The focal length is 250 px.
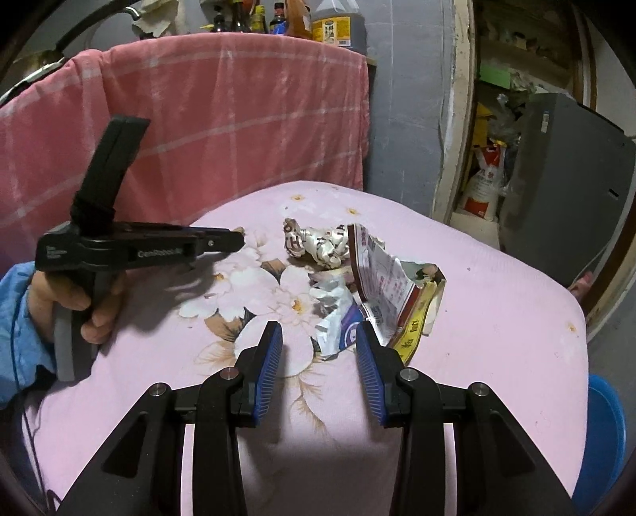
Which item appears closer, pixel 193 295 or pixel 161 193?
pixel 193 295

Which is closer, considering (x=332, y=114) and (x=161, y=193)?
(x=161, y=193)

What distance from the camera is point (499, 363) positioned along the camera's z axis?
0.402 feet

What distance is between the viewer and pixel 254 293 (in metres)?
0.18

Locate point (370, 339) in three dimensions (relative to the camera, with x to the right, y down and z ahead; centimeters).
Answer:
(2.4, 3.3, 10.2)

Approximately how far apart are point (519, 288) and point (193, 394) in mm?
265

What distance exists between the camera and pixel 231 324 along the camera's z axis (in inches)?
6.07

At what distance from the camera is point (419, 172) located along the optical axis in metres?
0.60

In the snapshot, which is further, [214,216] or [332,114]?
[332,114]

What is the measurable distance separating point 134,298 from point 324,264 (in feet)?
0.57

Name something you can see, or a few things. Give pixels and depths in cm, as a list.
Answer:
- foil wrapper [338, 324]: 13.5 cm

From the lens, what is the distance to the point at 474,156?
115.5cm

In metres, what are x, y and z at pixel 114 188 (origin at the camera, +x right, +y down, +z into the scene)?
(-0.126, -0.048, 0.108)

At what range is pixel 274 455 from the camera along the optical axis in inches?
3.51

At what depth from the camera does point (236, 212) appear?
277 mm

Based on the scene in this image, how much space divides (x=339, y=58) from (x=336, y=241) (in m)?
0.43

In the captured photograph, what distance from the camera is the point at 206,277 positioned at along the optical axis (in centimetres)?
19.0

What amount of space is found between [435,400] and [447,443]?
2.70 inches
